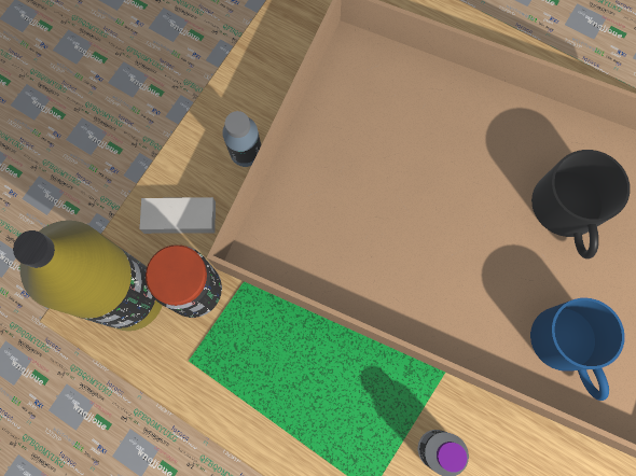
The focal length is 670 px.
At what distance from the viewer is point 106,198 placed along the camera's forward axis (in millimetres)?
1658

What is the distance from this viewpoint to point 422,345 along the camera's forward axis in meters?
0.842

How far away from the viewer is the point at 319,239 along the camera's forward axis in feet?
2.860

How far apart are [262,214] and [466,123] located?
301mm

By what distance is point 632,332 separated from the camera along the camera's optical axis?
0.845 metres

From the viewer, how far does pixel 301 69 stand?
847mm

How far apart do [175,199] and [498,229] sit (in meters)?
0.421

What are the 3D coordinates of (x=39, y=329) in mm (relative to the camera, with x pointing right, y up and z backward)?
(-675, -221, -1585)

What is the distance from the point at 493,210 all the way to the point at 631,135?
212 mm

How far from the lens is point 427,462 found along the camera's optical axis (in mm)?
758

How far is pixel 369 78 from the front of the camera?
3.026ft

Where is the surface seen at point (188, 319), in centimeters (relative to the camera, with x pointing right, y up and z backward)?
(-16.7, -10.4, -85.2)

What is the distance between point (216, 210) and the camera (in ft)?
2.900

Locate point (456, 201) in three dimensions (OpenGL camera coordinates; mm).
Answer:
(180, 48, -883)

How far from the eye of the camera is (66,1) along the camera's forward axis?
178.4 centimetres
